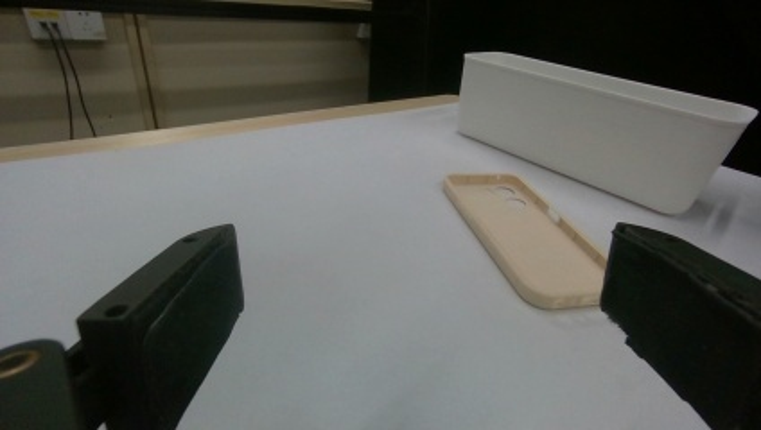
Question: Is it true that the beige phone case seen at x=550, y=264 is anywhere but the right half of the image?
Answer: No

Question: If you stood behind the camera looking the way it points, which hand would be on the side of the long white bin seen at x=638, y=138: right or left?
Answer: Right

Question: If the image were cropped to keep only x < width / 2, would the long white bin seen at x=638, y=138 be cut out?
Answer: Yes

